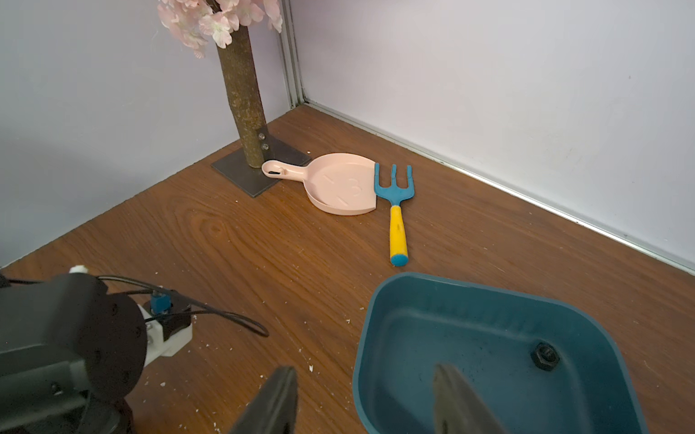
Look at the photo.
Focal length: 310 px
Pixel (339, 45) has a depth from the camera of 65 cm.
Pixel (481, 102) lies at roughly 51 cm from the camera.
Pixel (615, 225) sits 47 cm from the camera.
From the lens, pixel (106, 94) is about 51 cm away.
